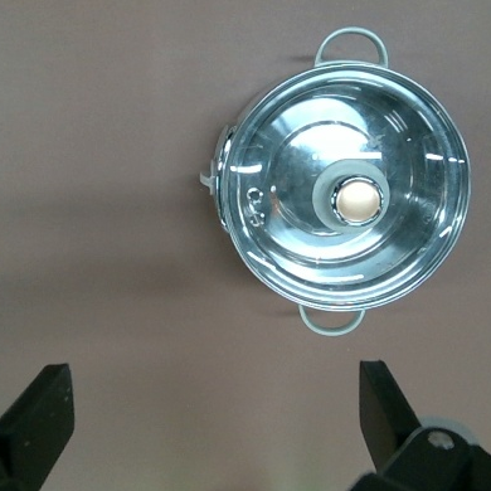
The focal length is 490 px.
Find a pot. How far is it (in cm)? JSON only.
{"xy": [336, 181], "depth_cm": 42.4}
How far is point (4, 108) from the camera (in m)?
0.582
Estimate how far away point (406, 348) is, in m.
0.627
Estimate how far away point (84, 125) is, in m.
0.586
